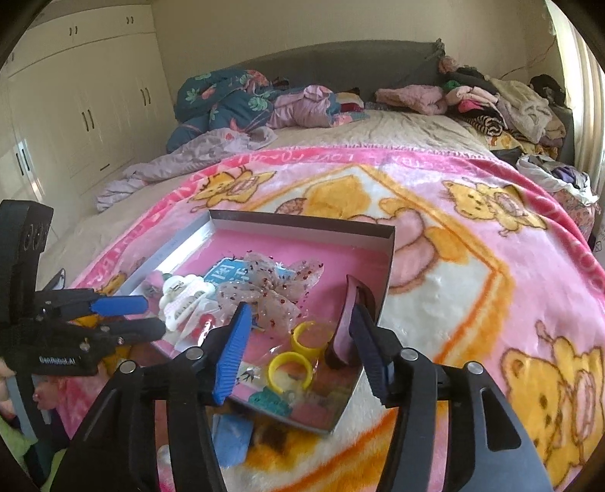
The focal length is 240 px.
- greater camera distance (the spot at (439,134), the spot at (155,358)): the spot at (439,134)
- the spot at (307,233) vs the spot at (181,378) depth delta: 25.6 cm
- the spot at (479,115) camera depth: 94.0 cm
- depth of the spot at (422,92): 113.1 cm
